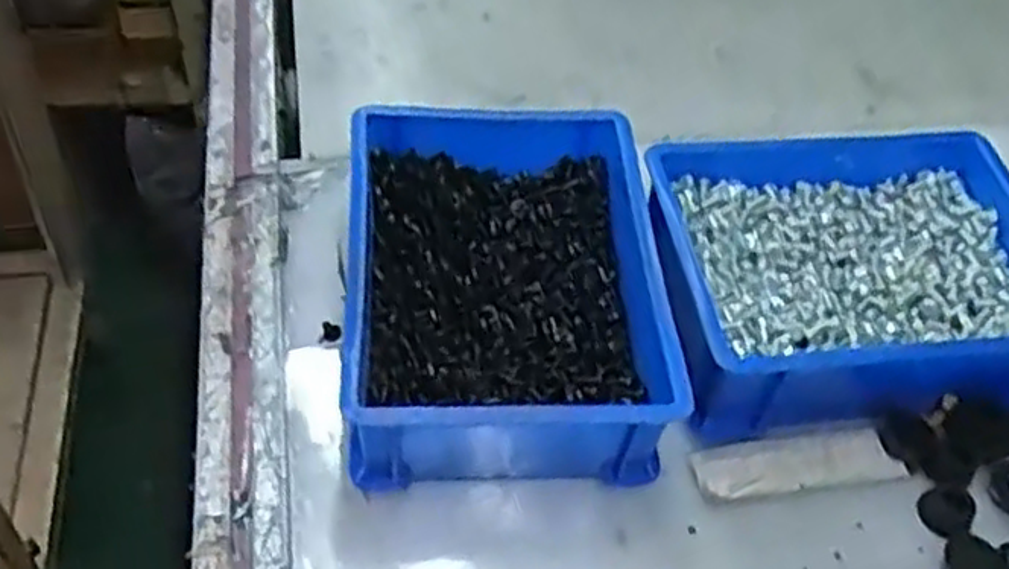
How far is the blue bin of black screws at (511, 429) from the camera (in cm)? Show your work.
Opposite edges: (516, 110), (516, 478)
Actual span ≈ 18.0 cm
Apparent span = 478 − 110 = 368 px
Focal length ≈ 990 px
Depth = focal length × actual span / apparent span = 990 × 18.0 / 368 = 48.4 cm
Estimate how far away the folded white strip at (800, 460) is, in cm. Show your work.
Opposite edges: (693, 474), (885, 448)
Actual span ≈ 9.2 cm
Apparent span = √((885 − 693)² + (474 − 448)²) = 194 px
Depth = focal length × actual span / apparent span = 990 × 9.2 / 194 = 46.9 cm
